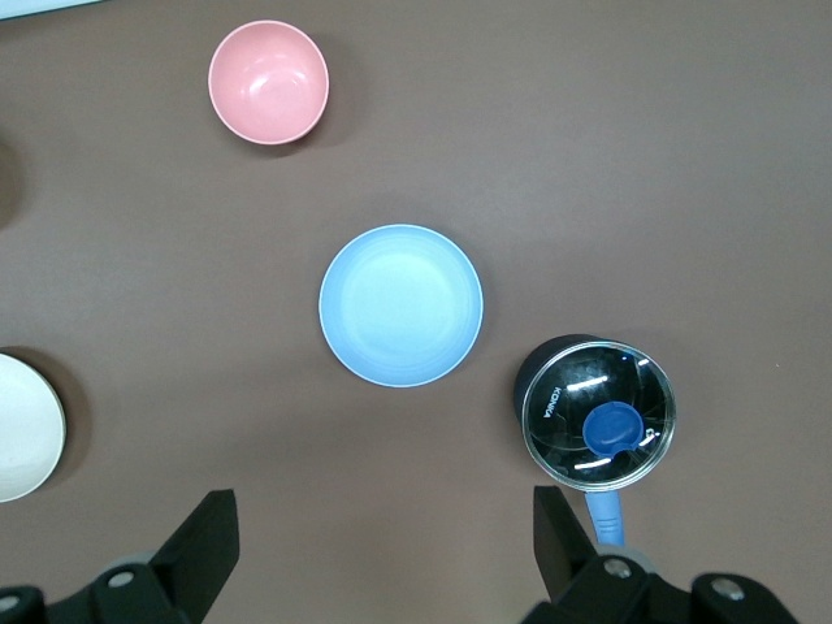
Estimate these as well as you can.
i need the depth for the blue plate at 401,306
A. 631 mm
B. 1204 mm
A. 631 mm
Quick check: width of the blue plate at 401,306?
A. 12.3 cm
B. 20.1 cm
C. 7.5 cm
B. 20.1 cm
